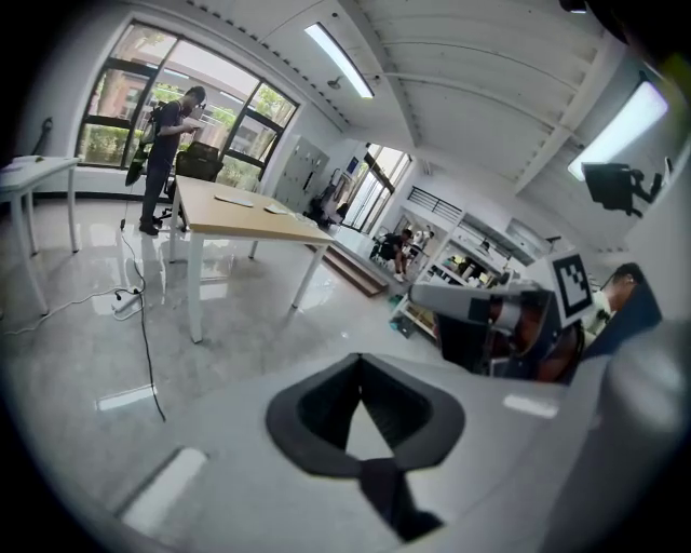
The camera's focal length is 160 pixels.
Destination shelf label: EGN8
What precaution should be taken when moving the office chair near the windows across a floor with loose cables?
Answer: Avoid rolling over the cables.
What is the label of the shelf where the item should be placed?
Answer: EGN8
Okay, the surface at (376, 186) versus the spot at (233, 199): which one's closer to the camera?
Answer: spot at (233, 199)
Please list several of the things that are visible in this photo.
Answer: Tables, people, windows, ceiling lights, cables, gripper
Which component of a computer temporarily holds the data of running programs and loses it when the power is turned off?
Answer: RAM
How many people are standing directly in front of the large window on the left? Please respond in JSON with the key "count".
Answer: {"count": 1}
